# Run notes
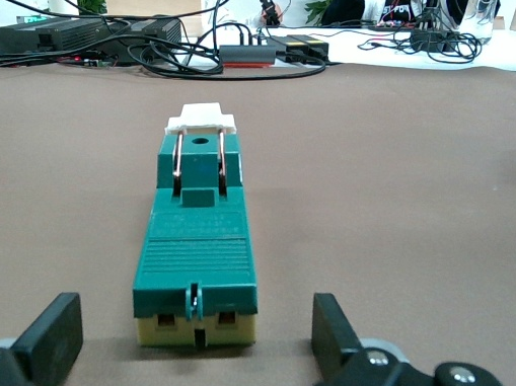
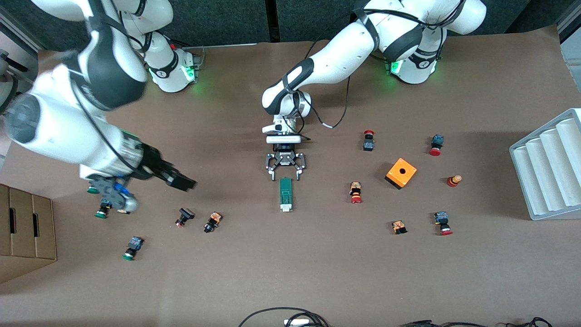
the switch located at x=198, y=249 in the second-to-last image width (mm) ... 42
